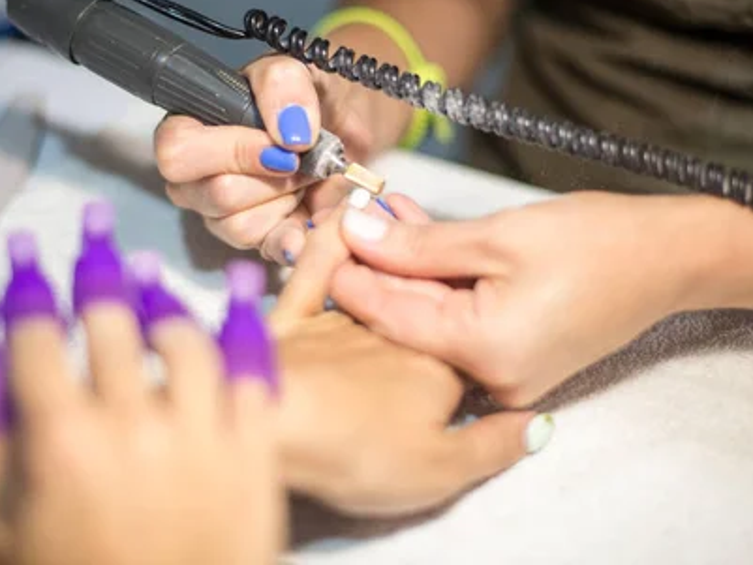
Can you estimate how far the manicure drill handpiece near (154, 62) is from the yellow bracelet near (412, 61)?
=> Roughly 6.3 inches.
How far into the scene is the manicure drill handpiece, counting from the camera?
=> Roughly 21.7 inches.
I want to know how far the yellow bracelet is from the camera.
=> Roughly 26.7 inches.
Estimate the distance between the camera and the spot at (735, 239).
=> Roughly 20.7 inches.
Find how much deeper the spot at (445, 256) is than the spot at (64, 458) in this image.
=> Roughly 3.3 inches.
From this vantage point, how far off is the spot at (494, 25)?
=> Roughly 29.8 inches.
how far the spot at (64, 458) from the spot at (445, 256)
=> Roughly 5.8 inches.
